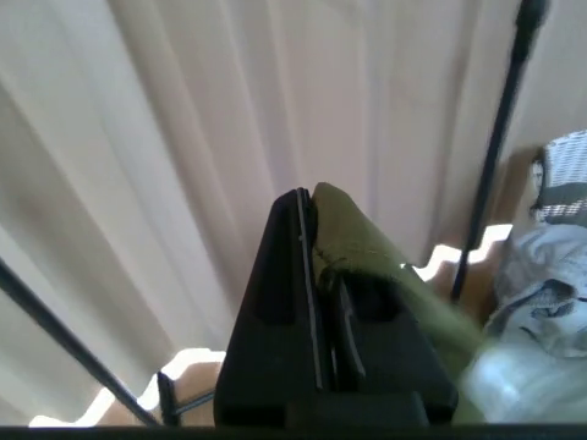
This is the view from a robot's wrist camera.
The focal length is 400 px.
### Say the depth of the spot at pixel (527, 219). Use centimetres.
75.3 cm.

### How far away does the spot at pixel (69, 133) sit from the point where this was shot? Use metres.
0.616 m.

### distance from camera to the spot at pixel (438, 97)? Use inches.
31.8 in.

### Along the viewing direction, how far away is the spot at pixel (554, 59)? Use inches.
33.9 in.

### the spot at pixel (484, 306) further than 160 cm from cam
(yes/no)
No.

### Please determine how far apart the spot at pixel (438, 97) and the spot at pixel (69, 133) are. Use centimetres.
67.9 cm.

